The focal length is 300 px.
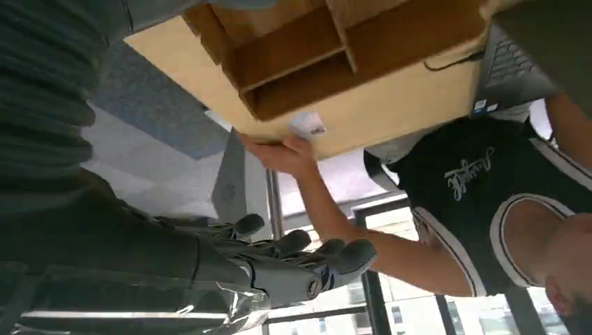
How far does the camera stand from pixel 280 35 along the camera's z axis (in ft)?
0.866

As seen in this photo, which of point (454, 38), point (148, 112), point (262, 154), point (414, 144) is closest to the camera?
point (454, 38)

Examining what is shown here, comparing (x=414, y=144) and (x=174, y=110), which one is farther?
(x=174, y=110)

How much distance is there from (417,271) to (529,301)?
9.193 feet

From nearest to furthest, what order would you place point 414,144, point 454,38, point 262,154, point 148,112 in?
1. point 454,38
2. point 262,154
3. point 414,144
4. point 148,112

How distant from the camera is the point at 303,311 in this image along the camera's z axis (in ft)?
12.396

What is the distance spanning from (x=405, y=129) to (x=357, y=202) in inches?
129.05

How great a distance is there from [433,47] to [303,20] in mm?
109

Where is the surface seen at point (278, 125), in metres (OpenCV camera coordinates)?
(-0.032, -0.078, 0.533)

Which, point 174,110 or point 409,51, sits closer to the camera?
point 409,51

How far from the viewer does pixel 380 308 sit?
121.53 inches

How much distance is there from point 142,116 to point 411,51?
176.3 centimetres

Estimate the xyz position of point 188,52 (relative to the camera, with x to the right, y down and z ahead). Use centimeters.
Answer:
(-13.1, -14.2, 36.4)

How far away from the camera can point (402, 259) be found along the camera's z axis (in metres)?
0.583

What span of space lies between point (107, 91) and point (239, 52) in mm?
1522

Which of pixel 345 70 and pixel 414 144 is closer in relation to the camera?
pixel 345 70

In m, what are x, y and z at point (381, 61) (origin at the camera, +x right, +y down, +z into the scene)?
(0.068, -0.086, 0.240)

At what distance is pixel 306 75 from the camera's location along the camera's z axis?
0.269 m

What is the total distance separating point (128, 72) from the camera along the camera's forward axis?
4.552ft

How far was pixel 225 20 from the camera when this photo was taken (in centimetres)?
26.4

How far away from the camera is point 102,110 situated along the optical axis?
160.6 centimetres

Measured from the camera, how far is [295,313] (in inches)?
150.08

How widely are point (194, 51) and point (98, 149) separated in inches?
76.21
